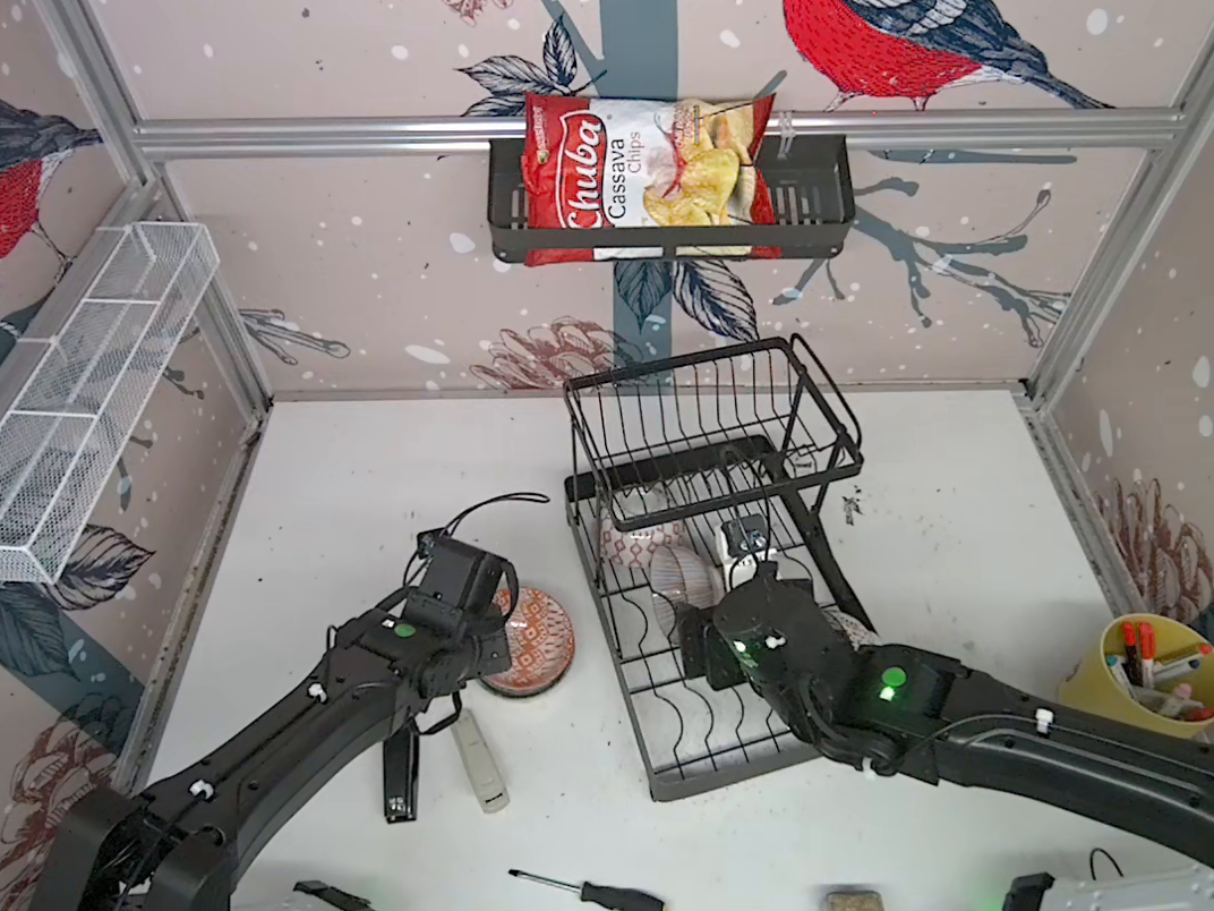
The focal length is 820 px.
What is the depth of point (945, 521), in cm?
108.9
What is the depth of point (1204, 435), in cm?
93.1
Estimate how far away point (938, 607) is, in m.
1.01
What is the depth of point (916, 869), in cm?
81.5
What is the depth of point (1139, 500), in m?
1.05
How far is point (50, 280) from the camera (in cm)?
85.1
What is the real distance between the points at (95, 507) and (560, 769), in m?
0.52
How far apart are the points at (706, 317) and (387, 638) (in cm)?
73.9
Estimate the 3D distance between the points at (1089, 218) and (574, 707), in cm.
89.4
